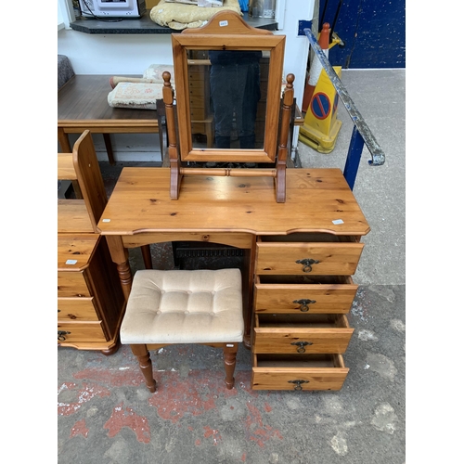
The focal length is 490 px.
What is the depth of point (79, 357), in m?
2.382
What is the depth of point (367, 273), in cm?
284.4
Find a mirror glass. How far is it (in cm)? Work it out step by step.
Position in the image: (227, 97)
Opposite edges: (227, 50), (228, 148)
Apparent size = √((228 - 227)² + (148 - 50)²) = 98 px
Actual size ≈ 38.7 cm
Distance = focal length · actual size / apparent size = 490 · 38.7 / 98 = 193.5 cm
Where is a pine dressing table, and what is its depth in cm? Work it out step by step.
Position in the image: (274, 258)
Opposite edges: (127, 167), (352, 330)
Apparent size = √((352 - 127)² + (330 - 167)²) = 278 px
Actual size ≈ 114.1 cm
Distance = focal length · actual size / apparent size = 490 · 114.1 / 278 = 201.1 cm
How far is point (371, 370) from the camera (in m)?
2.347
